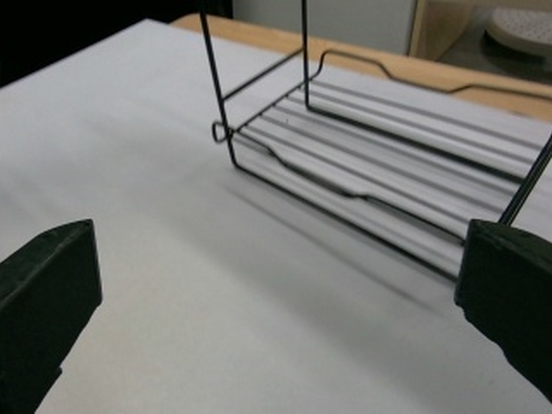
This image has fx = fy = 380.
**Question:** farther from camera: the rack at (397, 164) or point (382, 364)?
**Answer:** The rack at (397, 164).

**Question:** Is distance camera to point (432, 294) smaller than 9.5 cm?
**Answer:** No.

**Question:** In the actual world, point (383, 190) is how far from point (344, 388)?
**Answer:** 15.2 cm.

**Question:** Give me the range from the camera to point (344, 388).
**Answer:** 19.6 cm.

